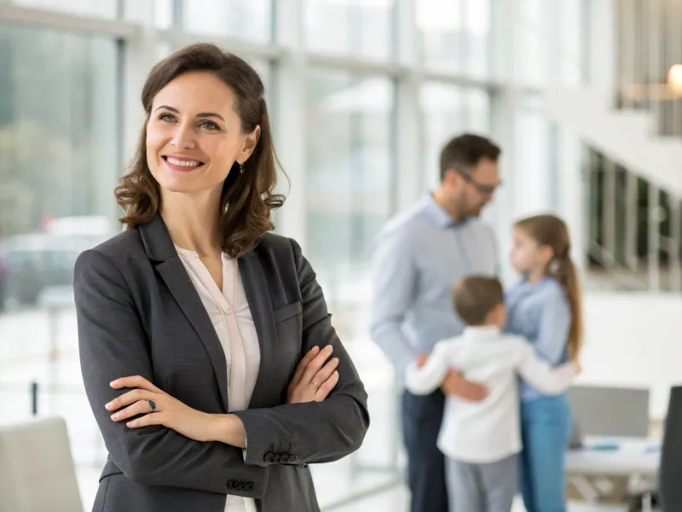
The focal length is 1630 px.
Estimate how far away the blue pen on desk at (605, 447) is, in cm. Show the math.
Edge pixels: (588, 446), (618, 446)
Real size ≈ 12.8 cm
Size in the image = 618 - 588 = 30 px
Depth = focal length × real size / size in the image = 1630 × 12.8 / 30 = 695.5 cm
